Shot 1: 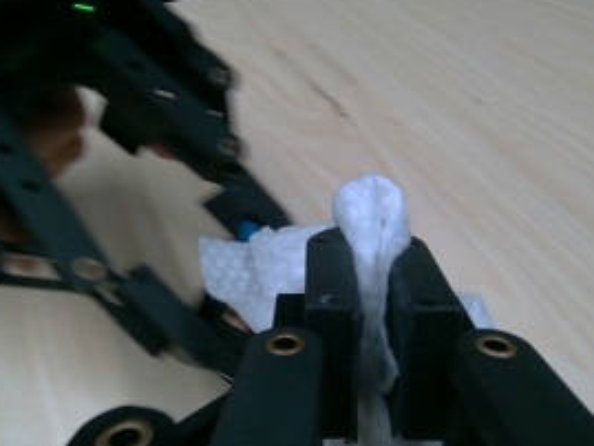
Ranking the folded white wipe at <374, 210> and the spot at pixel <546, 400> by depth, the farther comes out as the folded white wipe at <374, 210>.
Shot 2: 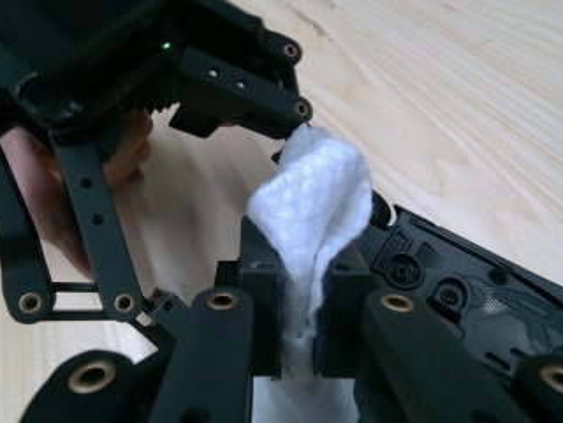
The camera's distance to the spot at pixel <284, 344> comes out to eight centimetres.
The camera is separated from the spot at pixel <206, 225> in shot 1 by twenty-three centimetres.
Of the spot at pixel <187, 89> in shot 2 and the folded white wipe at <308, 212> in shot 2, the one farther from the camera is the spot at pixel <187, 89> in shot 2.
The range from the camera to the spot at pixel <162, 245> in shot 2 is seventeen centimetres.
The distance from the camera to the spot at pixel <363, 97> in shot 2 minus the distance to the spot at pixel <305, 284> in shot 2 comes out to fourteen centimetres.
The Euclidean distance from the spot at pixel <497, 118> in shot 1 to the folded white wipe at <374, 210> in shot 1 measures twenty-two centimetres.
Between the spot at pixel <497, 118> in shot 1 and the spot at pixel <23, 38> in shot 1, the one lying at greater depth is the spot at pixel <497, 118> in shot 1.
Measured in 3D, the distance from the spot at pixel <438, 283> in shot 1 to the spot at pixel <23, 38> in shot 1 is eleven centimetres.
